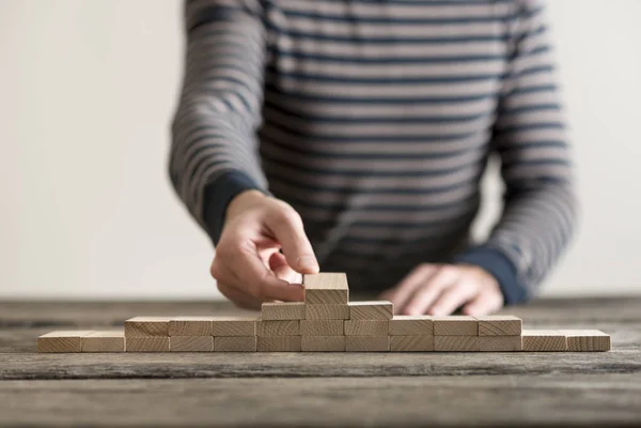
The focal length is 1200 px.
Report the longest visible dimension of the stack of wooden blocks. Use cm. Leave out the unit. 32.3
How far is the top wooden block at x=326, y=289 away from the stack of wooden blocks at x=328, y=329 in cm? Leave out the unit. 2.4
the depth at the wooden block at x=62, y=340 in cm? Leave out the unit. 68.9
